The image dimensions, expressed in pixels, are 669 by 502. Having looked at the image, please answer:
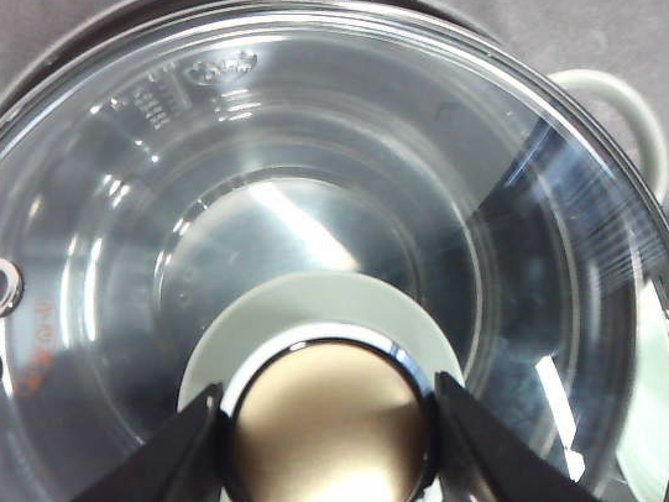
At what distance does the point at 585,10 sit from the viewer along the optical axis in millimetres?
345

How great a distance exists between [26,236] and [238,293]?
10.9 centimetres

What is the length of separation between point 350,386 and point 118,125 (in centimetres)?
14.0

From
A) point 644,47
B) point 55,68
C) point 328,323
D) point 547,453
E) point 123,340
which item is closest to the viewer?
point 328,323

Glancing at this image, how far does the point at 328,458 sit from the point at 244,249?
0.646 ft

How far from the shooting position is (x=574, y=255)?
0.214 meters

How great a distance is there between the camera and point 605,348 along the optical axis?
0.673 feet

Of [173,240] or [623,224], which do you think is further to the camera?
[173,240]

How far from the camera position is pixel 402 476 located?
8.4 centimetres

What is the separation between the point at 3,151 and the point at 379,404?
142 millimetres

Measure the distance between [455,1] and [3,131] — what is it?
0.264 metres

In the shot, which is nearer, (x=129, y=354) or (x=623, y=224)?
(x=623, y=224)

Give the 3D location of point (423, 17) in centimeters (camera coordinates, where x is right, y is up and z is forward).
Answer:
(2.8, 7.3, 17.8)

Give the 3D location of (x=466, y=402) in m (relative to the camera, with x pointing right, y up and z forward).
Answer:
(0.022, -0.025, 0.093)

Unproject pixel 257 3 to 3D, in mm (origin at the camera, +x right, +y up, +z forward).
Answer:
(-23, 76, 174)

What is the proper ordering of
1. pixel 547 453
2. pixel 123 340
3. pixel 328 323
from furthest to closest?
pixel 123 340
pixel 547 453
pixel 328 323

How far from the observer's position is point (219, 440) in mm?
95

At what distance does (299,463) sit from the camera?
0.093 metres

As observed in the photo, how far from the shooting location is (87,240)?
0.223 metres

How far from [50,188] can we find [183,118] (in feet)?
0.174

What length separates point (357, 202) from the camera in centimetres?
28.7

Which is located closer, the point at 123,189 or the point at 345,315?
the point at 345,315

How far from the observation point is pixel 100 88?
0.582ft
